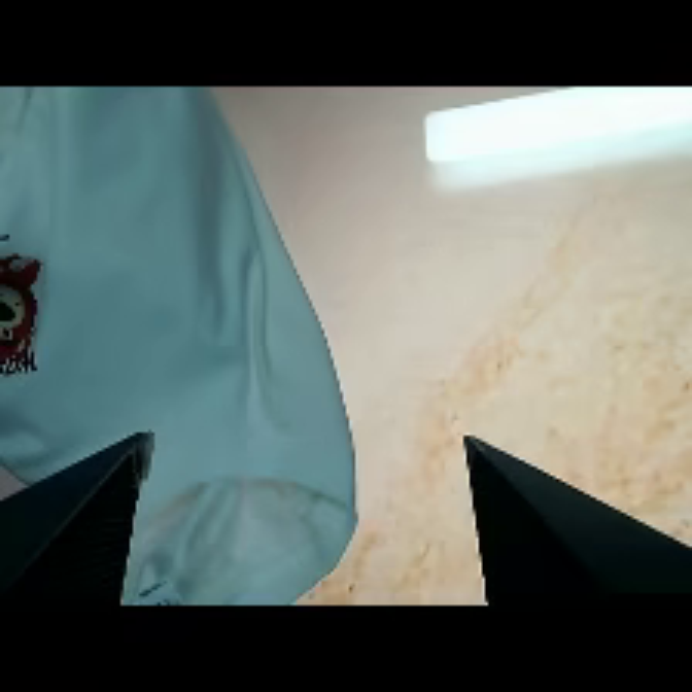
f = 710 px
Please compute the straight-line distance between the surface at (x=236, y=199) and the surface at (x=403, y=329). It's about 4.8 inches.
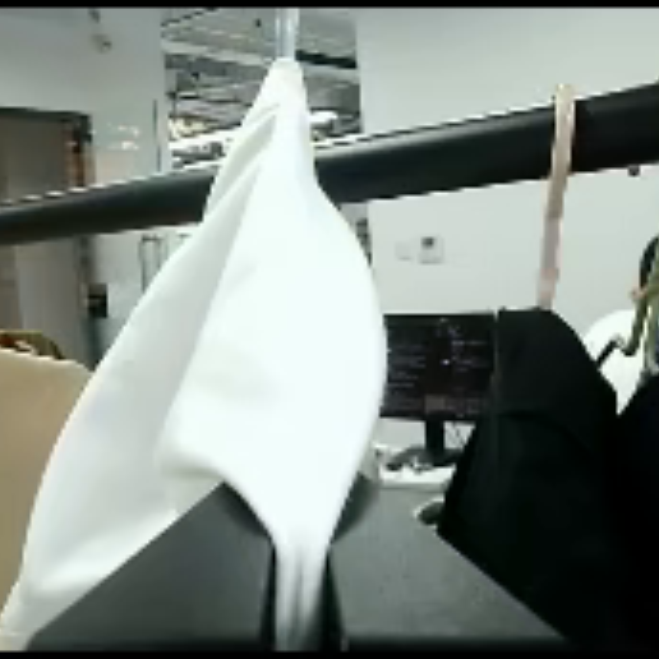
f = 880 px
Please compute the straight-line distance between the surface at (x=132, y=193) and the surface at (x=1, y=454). It's about 13.0 inches.
